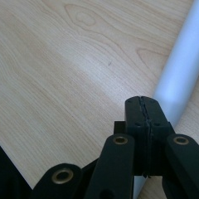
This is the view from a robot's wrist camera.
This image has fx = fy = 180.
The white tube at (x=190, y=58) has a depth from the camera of 121 mm.
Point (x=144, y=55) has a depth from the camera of 149 mm.
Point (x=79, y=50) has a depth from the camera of 169 mm.
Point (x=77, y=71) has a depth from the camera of 162 mm.
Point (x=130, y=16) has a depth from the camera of 168 mm.
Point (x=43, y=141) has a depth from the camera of 147 mm.
